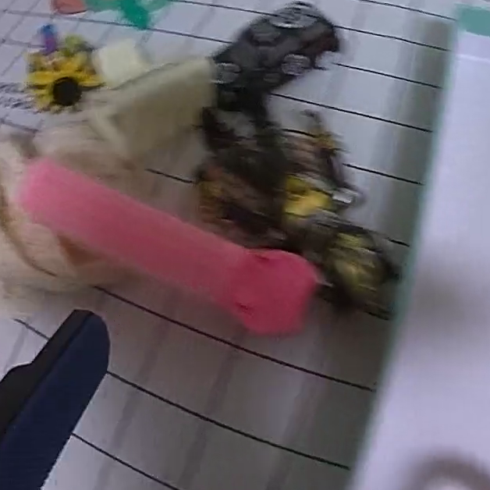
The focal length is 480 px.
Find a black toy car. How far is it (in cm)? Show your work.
Position in the image: (287, 41)
Opposite edges: (217, 87), (326, 18)
Size in the image = √((326 - 217)² + (87 - 18)²) = 129 px
Real size ≈ 6.2 cm
Distance from the camera = focal length · real size / size in the image = 480 · 6.2 / 129 = 23.1 cm
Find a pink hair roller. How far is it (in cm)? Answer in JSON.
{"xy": [265, 288], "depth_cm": 14.5}
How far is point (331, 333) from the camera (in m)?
0.168
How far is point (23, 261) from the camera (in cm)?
15.1
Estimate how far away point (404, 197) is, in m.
0.197
